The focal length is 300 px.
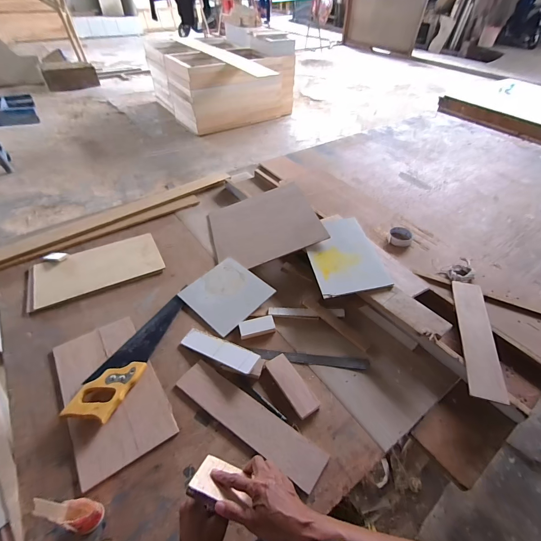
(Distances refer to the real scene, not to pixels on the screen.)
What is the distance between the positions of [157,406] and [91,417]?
121mm

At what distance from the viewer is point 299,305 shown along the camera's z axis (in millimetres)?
829

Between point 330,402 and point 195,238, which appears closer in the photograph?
point 330,402

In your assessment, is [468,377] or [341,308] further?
[341,308]

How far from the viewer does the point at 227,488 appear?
1.367 feet

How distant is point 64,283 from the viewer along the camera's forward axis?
90.0 centimetres

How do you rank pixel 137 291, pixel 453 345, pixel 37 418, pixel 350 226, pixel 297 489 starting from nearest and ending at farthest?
pixel 297 489, pixel 37 418, pixel 453 345, pixel 137 291, pixel 350 226

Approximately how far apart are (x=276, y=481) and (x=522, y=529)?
1369 millimetres

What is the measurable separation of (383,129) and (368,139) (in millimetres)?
294

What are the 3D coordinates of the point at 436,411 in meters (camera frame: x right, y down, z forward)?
(0.365, 0.310, 0.624)

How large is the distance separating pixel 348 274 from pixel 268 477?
0.564 metres

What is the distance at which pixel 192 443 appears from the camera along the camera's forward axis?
0.583 metres

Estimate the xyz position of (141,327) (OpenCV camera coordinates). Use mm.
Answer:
(-330, 149, 784)

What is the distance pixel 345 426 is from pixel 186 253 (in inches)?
27.82

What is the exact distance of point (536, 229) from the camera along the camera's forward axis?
1.230 m

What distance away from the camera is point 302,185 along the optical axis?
1.265 metres

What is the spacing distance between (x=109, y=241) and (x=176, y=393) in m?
0.644

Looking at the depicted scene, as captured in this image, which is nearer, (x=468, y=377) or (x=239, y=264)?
(x=468, y=377)

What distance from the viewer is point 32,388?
2.207 feet

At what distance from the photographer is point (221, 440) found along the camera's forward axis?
58.6cm

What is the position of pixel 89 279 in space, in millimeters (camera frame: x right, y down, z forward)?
(-536, 28, 917)

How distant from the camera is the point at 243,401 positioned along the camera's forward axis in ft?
2.086

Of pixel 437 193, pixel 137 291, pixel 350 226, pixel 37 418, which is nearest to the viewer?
pixel 37 418
